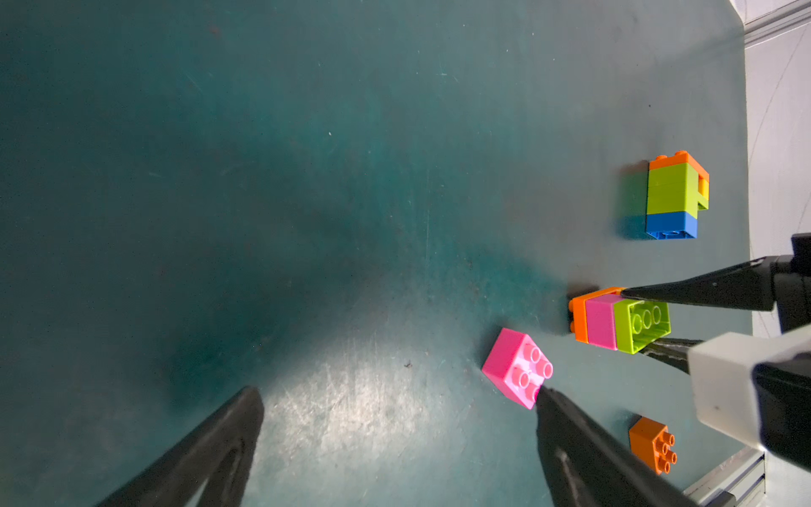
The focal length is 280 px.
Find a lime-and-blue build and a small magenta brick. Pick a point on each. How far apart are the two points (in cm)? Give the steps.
Lime-and-blue build: at (677, 175), depth ≈ 28.1 cm
Small magenta brick: at (516, 368), depth ≈ 16.7 cm
Offset in the image plane ≈ 24.6 cm
Depth offset = 28.1 - 16.7 = 11.4 cm
Total distance = √(offset in the image plane² + depth offset²) = √(24.6² + 11.4²) = 27.1 cm
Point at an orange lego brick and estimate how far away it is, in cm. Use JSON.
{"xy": [578, 328], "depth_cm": 21.6}
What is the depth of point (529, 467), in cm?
19.6
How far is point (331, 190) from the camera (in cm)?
13.4
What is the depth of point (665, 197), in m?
0.285
